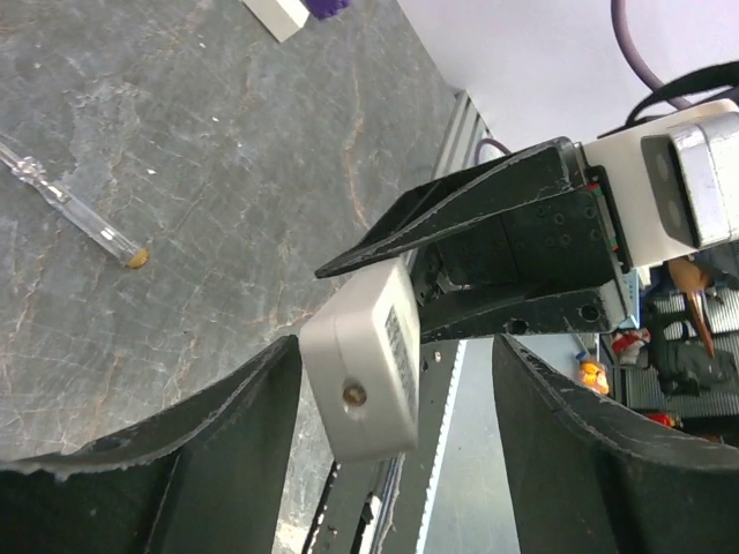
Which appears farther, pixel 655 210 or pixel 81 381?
pixel 81 381

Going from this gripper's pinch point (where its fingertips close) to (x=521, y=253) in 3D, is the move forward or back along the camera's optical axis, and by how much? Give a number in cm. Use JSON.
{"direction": "forward", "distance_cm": 8.7}

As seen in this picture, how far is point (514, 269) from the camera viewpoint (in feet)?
0.797

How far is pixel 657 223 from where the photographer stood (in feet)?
0.649

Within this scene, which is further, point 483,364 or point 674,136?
point 483,364

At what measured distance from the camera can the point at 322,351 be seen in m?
0.111

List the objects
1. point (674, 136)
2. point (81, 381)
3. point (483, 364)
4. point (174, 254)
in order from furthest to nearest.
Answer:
point (483, 364)
point (174, 254)
point (81, 381)
point (674, 136)

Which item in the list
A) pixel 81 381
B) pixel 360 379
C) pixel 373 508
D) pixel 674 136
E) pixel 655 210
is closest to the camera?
pixel 360 379

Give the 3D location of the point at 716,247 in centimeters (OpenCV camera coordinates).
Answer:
(13.1, -1.1, 17.9)

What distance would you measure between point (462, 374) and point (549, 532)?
470 millimetres

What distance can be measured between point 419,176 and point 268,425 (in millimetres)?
501

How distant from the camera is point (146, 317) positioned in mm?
291

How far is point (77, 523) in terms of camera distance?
0.051 metres

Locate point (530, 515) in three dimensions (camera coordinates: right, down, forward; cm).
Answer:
(3.3, 4.8, 9.8)

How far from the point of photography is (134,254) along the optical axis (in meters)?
0.292

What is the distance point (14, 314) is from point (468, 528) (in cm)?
42.4

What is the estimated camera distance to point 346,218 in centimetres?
45.6

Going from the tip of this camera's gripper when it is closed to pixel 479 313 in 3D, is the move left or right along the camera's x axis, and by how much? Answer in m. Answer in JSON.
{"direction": "right", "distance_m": 0.043}

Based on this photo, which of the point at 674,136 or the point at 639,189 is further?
the point at 639,189

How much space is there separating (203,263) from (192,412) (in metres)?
0.254

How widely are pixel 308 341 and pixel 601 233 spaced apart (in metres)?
0.145

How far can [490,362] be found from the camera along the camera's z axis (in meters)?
0.600

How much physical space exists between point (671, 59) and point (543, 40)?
166 millimetres

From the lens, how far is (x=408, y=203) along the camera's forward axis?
26.6cm

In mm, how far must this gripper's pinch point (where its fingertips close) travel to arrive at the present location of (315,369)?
41

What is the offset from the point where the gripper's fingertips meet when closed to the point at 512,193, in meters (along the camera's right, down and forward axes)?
(0.052, -0.054, 0.056)

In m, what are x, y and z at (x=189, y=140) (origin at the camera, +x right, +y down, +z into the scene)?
(-0.120, -0.092, 0.342)
